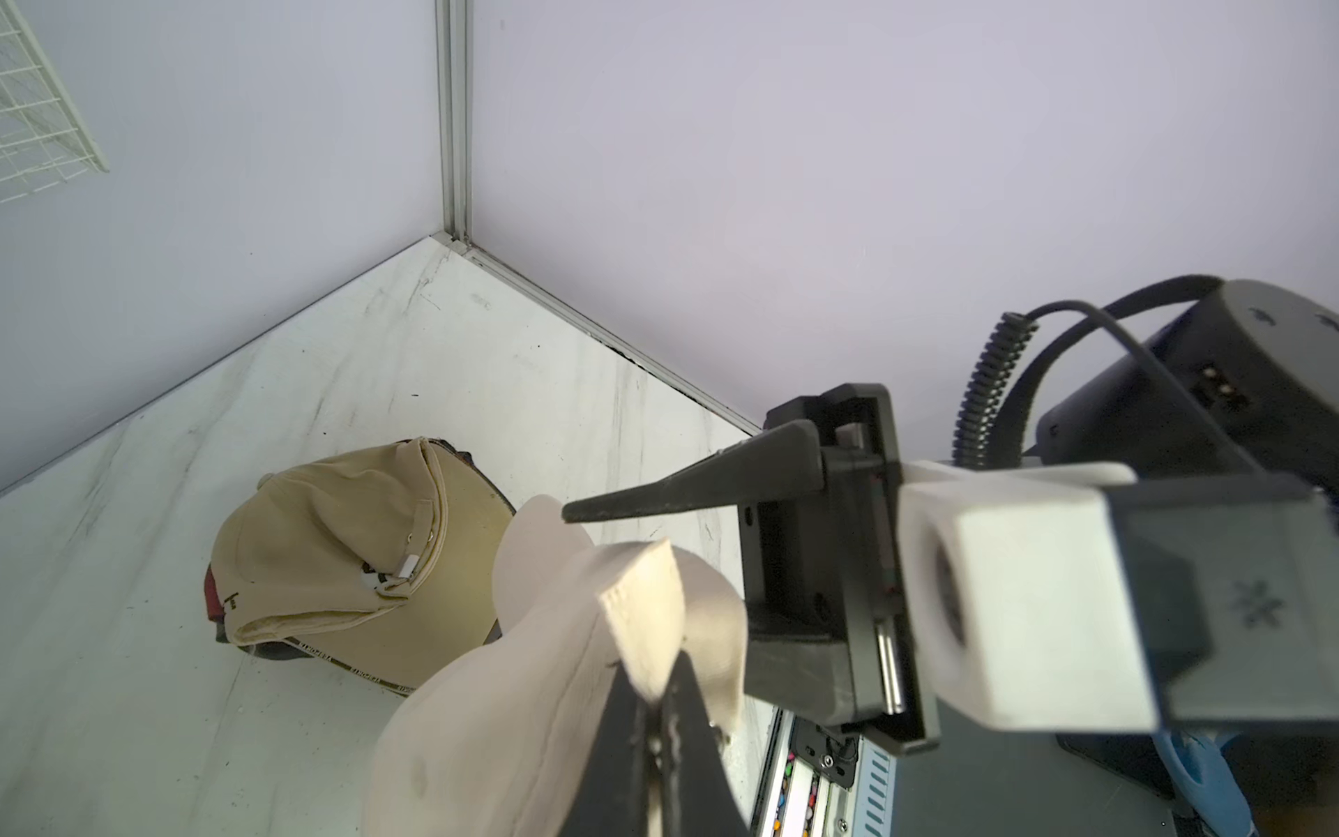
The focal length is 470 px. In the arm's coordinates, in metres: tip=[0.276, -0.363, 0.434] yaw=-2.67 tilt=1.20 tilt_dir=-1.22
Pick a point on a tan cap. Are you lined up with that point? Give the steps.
Tan cap: pixel (351, 565)
Where the gripper would land if it went straight down: (511, 804)
Gap right in the image: about -0.172 m
Gap up in the image: about 0.151 m
Image right, in the arm's axes = (cos(yaw), sin(yaw)) = (cos(-2.67), sin(-2.67)) = (-0.891, -0.454)
Image up, in the arm's axes = (-sin(yaw), cos(yaw)) = (0.454, -0.891)
Move = gap right * image right + gap up * image up = -0.172 * (-0.891, -0.454) + 0.151 * (0.454, -0.891) = (0.222, -0.056) m
New position = tip + move = (0.276, -0.363) + (0.222, -0.056) = (0.498, -0.419) m
Distance to move = sqrt(0.222^2 + (-0.056)^2) = 0.229 m
Lined up (within 0.02 m)? 0.229 >= 0.02, so no
